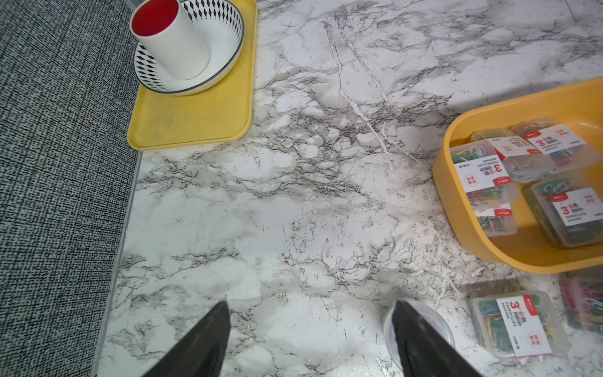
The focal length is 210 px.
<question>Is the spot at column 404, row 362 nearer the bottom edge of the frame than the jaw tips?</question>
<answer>yes</answer>
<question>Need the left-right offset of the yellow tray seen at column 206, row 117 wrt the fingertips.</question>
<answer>left 6.7 in</answer>
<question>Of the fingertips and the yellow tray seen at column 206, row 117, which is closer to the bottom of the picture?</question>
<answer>the fingertips</answer>
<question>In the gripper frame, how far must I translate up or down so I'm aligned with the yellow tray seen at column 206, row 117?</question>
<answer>up 1.3 in</answer>
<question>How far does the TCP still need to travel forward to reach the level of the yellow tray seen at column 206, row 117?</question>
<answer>around 12.0 in</answer>
